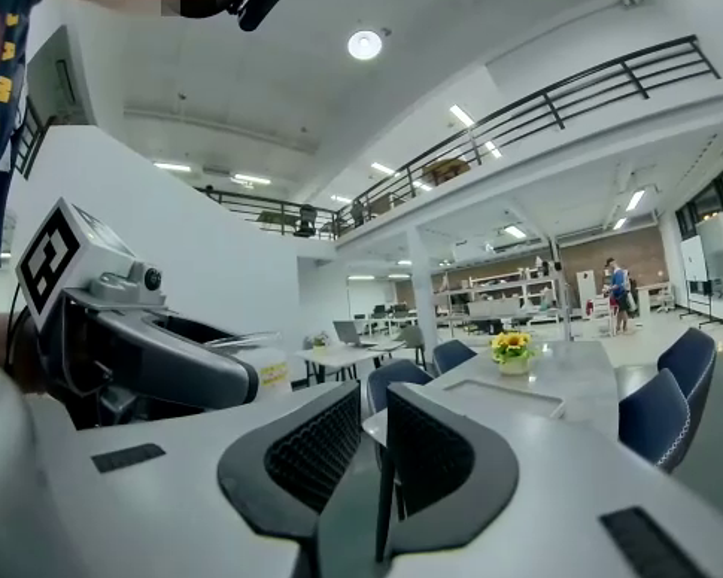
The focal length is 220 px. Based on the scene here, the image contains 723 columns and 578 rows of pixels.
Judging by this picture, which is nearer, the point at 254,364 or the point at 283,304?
the point at 254,364

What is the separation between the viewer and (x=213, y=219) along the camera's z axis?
215.2 centimetres

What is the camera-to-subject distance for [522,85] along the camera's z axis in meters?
1.965

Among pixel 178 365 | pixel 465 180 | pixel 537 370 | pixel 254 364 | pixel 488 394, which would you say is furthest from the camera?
pixel 465 180

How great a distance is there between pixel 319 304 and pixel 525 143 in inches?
201.14

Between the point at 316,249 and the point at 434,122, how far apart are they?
12.129 feet

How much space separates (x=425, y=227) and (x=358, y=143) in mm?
2554

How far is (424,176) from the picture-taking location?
11.177 ft

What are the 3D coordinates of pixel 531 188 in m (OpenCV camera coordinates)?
(2.104, -1.215, 2.192)

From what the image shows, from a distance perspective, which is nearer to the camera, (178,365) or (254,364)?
(178,365)

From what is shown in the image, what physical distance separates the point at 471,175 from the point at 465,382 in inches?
107.31

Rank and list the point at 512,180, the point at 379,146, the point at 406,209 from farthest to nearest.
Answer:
the point at 379,146 > the point at 406,209 > the point at 512,180

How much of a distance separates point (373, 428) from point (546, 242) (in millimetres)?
2707

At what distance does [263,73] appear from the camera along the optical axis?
2.886m

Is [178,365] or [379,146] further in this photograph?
[379,146]

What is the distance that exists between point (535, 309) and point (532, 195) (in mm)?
1707

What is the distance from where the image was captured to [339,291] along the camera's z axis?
19.314 feet

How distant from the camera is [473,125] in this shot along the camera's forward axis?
251.5 centimetres

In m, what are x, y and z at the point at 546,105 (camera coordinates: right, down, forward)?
(2.318, -2.265, 1.756)

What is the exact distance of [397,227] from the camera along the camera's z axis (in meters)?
3.698

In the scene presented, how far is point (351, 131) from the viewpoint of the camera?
4294 mm

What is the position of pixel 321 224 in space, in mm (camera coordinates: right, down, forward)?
(-992, -1577, 5290)

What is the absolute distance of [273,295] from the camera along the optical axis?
2.698 metres
